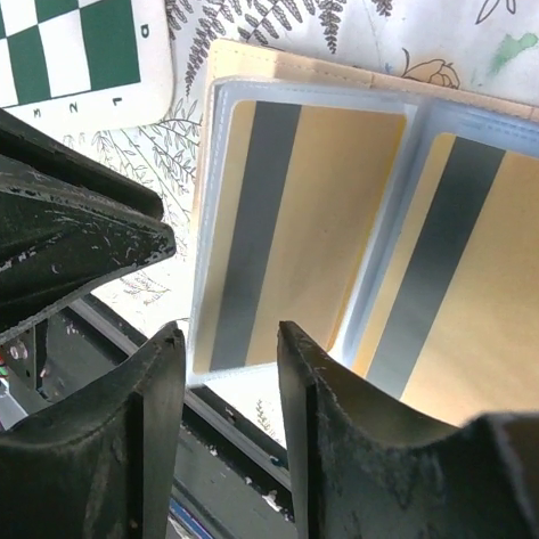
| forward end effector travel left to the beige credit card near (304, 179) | 2.3 cm. |
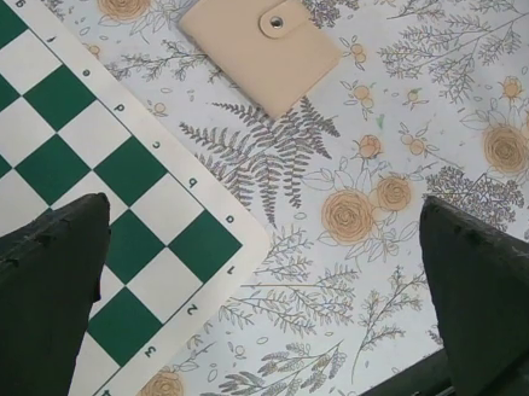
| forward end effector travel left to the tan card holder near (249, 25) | 23.2 cm. |
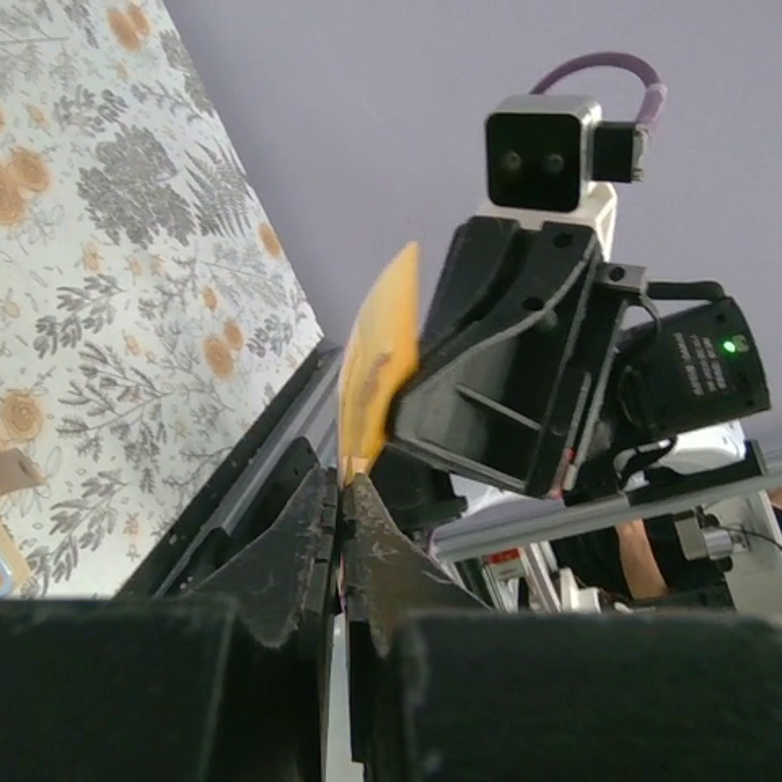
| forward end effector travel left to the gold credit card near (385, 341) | 5.3 cm. |
